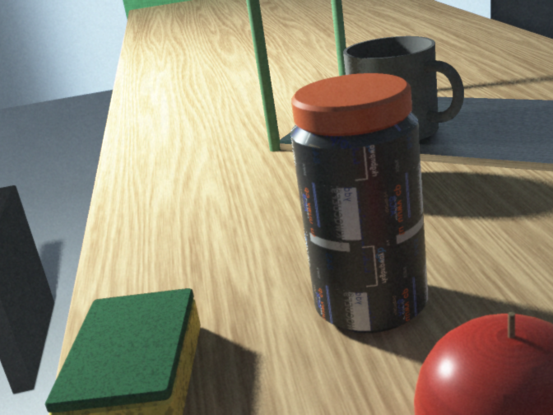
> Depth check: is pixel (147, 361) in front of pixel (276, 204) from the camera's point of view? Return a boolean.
true
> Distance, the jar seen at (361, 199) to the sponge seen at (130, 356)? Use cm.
14.2 cm
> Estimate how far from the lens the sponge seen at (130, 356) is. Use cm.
35.3 cm
